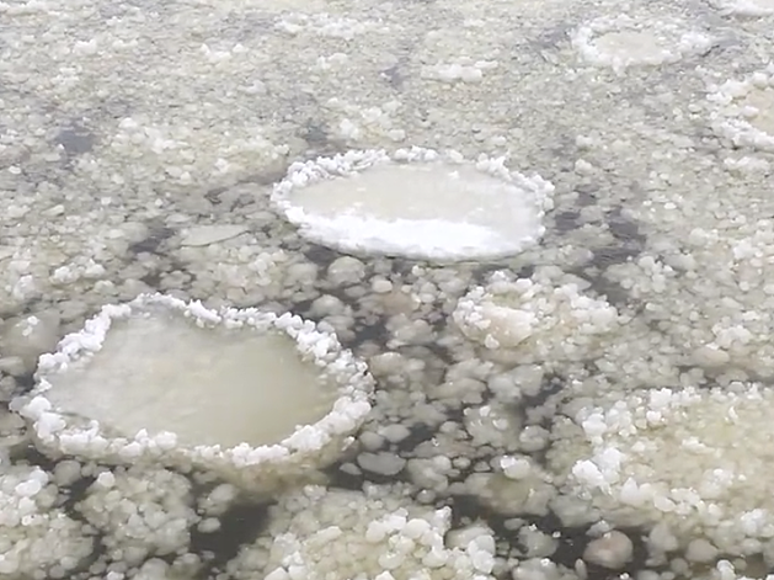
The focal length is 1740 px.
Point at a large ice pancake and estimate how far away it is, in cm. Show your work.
Position in the image: (199, 390)
Opposite edges: (39, 383), (369, 398)
Span in the image = √((369 − 39)² + (398 − 383)²) = 330 px
True span ≈ 74.5 cm
Distance from the camera = focal length × true span / span in the image = 1740 × 74.5 / 330 = 392.8 cm
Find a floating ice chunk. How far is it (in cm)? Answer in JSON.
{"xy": [764, 459], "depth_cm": 371.3}
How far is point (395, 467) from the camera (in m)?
3.731
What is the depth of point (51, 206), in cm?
457.6
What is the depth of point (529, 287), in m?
4.232
